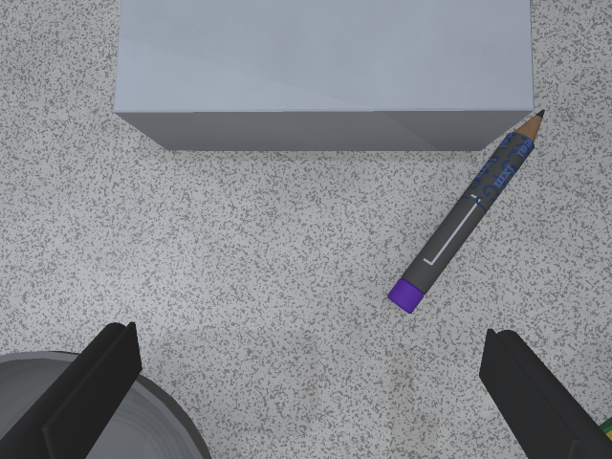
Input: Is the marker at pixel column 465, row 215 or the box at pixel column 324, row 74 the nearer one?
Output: box
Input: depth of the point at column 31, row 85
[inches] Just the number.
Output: 9.1
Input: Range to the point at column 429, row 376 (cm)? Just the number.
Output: 20.2
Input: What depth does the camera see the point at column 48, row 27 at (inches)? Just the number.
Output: 9.2
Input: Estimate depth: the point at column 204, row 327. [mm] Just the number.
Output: 212
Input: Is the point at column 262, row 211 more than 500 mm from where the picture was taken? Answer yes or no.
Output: No
